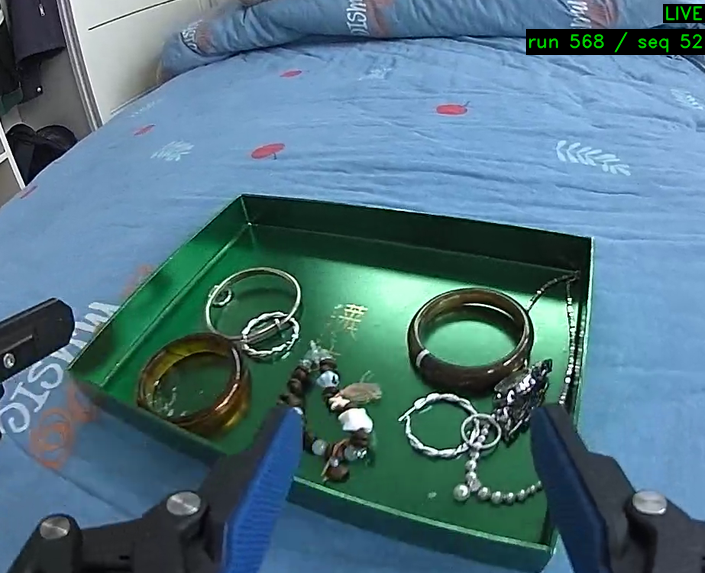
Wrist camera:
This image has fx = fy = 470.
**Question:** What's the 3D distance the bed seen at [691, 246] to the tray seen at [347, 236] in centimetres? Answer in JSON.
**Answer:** {"answer_cm": 29.3}

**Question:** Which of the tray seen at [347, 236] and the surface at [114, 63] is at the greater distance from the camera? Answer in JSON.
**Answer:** {"answer": "surface at [114, 63]"}

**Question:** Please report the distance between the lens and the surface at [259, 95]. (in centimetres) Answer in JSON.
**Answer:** {"answer_cm": 80.9}

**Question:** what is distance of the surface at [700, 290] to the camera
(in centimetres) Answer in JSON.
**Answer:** {"answer_cm": 27.7}

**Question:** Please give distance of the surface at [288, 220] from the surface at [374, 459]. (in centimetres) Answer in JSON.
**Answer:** {"answer_cm": 23.6}

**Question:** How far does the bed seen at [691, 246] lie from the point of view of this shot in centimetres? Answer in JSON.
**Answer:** {"answer_cm": 31.6}

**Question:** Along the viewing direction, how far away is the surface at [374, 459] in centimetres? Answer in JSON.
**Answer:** {"answer_cm": 23.1}

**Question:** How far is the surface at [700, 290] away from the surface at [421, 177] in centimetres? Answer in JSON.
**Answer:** {"answer_cm": 28.8}

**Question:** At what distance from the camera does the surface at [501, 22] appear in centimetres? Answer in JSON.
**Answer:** {"answer_cm": 94.0}

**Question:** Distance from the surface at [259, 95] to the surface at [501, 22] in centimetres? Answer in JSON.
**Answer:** {"answer_cm": 59.6}

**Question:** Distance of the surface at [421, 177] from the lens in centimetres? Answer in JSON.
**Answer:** {"answer_cm": 46.5}

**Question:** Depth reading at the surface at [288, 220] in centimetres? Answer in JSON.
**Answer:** {"answer_cm": 40.4}

